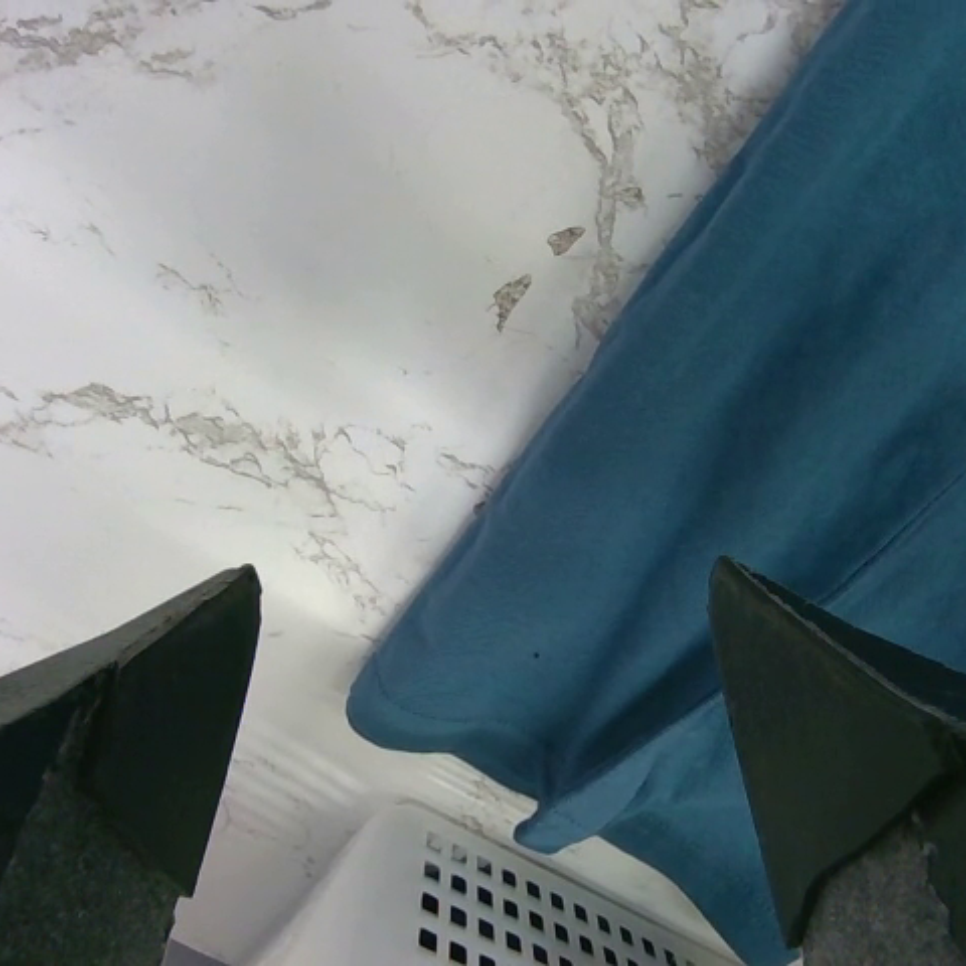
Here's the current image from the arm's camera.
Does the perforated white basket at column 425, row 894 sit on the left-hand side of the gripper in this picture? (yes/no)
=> yes
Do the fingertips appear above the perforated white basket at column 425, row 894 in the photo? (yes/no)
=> yes
